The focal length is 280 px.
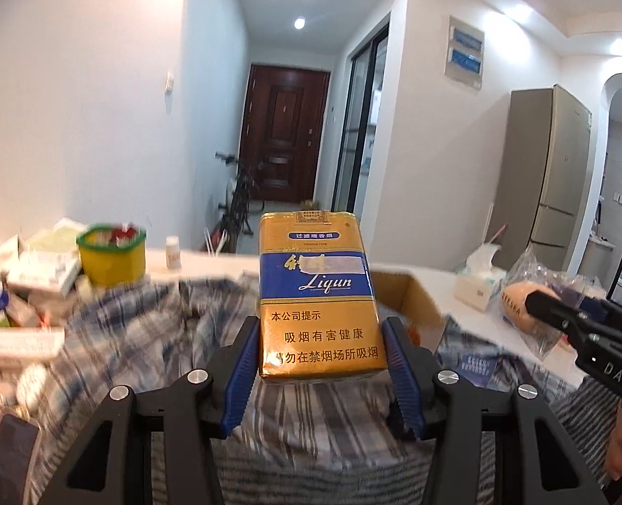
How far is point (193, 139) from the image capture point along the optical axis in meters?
1.71

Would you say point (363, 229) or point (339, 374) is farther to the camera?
point (363, 229)

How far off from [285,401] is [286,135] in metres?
4.12

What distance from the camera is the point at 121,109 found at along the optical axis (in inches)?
29.32

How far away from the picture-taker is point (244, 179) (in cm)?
244.5

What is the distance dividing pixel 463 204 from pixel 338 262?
6.453ft

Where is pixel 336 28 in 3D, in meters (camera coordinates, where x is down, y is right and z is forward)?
(-2.535, 0.262, 2.421)

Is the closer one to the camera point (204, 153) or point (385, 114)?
point (385, 114)

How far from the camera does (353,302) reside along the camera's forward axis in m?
0.12

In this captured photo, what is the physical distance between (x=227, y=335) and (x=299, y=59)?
4.27m

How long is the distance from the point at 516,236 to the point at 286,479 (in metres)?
1.99

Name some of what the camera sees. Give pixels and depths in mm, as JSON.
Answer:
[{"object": "small white bottle", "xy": [172, 252], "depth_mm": 529}, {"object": "yellow tub", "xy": [113, 256], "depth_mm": 399}, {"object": "plaid cloth", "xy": [141, 319], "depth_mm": 327}, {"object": "bagged bun", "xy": [517, 306], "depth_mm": 165}]

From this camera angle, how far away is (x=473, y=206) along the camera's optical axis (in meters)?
1.77

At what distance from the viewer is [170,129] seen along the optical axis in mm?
1261

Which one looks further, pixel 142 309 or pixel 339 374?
pixel 142 309

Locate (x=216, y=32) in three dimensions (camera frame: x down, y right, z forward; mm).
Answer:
(-1634, -724, 1524)

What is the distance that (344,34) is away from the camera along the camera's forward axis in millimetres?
2560

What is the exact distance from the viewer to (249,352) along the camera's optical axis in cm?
9.7
